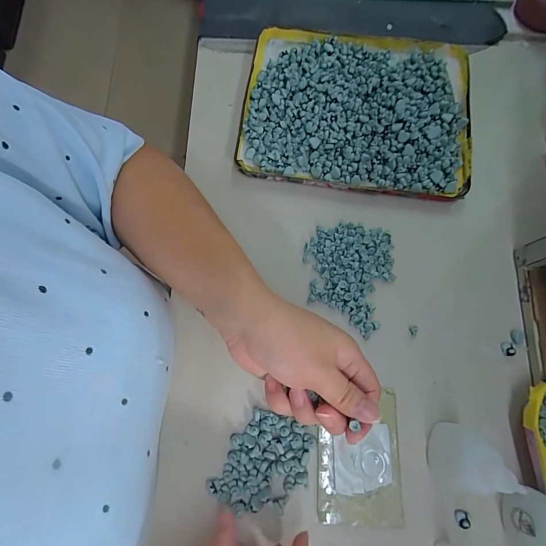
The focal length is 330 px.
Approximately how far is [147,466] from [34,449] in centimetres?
8.7

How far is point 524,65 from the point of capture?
1.360 feet

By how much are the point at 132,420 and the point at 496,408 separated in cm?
30.5

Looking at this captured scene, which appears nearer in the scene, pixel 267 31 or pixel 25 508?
pixel 25 508

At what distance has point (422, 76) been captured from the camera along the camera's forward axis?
37.2 cm

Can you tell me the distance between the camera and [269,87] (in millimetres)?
373

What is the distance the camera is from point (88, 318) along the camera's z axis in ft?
0.684

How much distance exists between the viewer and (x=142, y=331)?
0.791ft

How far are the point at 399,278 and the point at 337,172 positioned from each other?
127 mm

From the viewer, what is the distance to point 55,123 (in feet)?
0.750

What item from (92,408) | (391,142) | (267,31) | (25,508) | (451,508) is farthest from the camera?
(267,31)

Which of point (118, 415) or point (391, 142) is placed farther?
point (391, 142)

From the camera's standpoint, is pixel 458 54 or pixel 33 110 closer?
pixel 33 110

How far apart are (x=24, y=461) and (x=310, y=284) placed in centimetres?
24.2

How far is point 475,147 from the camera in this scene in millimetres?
352

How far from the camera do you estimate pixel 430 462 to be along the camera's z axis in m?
0.283

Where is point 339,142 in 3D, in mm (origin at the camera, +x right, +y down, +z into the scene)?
(71, -140, 353)

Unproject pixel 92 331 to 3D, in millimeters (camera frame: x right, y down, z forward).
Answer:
(-114, 37, 208)

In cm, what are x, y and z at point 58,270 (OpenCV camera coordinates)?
(-13.1, -0.1, 20.1)

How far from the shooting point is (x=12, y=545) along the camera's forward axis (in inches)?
6.43

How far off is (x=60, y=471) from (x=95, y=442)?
22mm

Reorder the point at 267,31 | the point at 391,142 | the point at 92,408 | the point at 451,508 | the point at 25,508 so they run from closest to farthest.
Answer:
the point at 25,508
the point at 92,408
the point at 451,508
the point at 391,142
the point at 267,31

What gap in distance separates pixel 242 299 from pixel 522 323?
0.904ft
